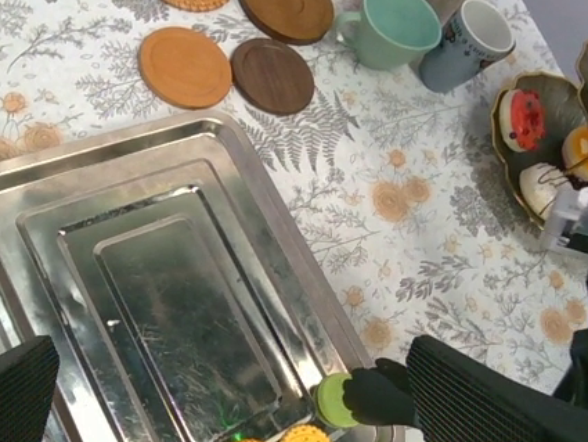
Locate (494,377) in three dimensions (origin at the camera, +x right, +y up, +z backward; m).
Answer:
(0.037, -0.029, -0.112)

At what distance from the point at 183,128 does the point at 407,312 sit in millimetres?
266

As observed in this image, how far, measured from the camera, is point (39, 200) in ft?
1.48

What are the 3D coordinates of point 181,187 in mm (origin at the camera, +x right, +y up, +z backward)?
(-97, 28, -511)

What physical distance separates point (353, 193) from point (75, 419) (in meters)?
0.33

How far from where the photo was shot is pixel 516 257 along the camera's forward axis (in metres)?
0.66

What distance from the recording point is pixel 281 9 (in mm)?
649

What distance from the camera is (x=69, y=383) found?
403 mm

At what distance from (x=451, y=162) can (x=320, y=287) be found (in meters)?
0.24

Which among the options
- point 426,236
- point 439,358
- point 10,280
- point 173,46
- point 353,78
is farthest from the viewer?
point 353,78

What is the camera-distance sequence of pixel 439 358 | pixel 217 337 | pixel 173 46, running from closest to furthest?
pixel 439 358
pixel 217 337
pixel 173 46

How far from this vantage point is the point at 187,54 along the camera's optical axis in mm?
571

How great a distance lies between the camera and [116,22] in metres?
0.56

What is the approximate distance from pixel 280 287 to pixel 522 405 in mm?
417

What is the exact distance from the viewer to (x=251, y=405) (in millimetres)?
455

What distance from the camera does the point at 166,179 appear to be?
50.7 cm

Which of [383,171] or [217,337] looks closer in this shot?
[217,337]

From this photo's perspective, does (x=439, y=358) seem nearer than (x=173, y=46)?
Yes

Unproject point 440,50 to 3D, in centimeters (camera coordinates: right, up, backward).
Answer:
(15.5, 18.1, -66.7)

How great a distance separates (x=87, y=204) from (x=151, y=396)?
0.16 meters

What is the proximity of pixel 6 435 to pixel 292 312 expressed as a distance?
0.41 meters

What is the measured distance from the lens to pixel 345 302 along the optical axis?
536 mm
